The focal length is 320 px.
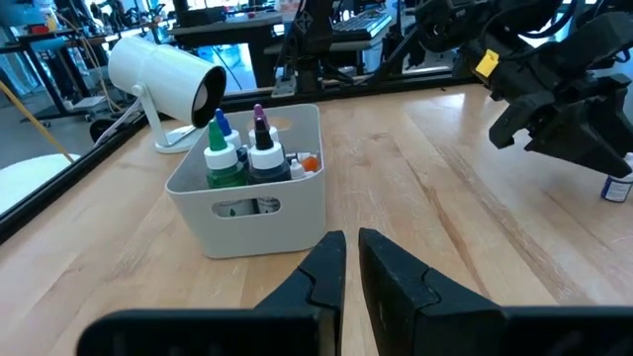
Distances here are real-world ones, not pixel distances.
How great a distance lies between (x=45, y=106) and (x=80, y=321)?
4689mm

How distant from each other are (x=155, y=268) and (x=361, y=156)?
291 mm

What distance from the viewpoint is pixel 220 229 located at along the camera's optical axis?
28.4cm

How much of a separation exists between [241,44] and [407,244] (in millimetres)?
1046

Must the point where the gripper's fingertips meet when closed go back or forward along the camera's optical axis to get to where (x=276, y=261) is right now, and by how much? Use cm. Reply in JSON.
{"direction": "forward", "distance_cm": 18.9}

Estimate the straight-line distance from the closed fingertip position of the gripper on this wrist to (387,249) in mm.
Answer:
24

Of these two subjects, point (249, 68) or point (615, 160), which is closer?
point (615, 160)

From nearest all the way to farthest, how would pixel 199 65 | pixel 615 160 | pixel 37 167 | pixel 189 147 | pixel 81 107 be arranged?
1. pixel 615 160
2. pixel 199 65
3. pixel 189 147
4. pixel 37 167
5. pixel 81 107

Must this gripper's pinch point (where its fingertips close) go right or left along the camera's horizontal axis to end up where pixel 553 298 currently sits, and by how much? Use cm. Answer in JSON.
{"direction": "right", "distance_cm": 16.2}

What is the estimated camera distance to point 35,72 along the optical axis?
3.784 metres

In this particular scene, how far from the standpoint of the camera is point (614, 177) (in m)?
0.305

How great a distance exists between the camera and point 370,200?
0.365 metres

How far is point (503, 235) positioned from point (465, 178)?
10.3cm

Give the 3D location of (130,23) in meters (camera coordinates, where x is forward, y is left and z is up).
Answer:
(3.847, 2.294, 1.924)

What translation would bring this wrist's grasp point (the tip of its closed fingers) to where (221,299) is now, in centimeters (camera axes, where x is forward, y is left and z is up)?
(15.9, 9.2, -8.0)

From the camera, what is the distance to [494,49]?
13.76 inches

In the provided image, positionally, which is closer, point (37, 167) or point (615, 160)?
point (615, 160)

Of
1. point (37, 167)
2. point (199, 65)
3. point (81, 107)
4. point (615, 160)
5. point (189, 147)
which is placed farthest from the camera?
point (81, 107)

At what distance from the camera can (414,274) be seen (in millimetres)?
72

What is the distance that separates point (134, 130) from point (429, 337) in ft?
2.394

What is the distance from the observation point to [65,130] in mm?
3310

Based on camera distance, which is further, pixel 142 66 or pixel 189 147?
pixel 189 147

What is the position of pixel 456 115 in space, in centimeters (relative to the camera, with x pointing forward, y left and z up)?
(55.4, -23.8, 11.6)

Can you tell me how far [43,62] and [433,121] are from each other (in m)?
4.553

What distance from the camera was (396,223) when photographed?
32.5 centimetres

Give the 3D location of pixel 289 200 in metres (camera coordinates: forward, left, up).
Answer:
(0.271, 0.025, -0.016)

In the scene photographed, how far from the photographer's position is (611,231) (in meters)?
0.282
